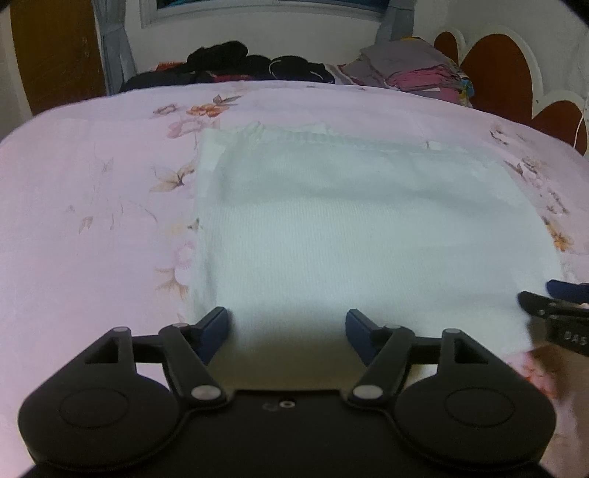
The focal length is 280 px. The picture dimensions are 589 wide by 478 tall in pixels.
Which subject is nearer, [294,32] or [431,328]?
[431,328]

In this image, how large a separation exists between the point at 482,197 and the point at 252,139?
0.891 feet

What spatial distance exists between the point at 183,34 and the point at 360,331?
194.4 cm

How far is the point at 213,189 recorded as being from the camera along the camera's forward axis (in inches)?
9.02

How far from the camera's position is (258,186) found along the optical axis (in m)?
0.23

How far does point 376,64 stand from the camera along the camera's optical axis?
48.02 inches

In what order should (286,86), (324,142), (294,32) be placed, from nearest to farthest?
(324,142) → (286,86) → (294,32)

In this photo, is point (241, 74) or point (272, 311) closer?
point (272, 311)

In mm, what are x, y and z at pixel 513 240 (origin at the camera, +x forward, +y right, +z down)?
(215, 236, -9)

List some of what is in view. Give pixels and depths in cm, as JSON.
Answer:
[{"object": "white knit garment", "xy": [361, 228], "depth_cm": 21.1}, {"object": "brown scalloped headboard", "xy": [493, 77], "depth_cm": 93.5}, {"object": "pink floral bedsheet", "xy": [92, 206], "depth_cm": 21.4}]

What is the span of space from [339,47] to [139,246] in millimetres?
1911

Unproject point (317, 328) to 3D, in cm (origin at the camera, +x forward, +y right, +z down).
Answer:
(15.8, 1.7, 4.8)

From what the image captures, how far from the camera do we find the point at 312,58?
1509mm

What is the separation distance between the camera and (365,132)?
0.32m

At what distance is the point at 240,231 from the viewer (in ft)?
0.66

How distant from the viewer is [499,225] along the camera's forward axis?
22.7 centimetres

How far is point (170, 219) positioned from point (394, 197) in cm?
19.8

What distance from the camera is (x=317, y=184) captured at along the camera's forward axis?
0.24 meters
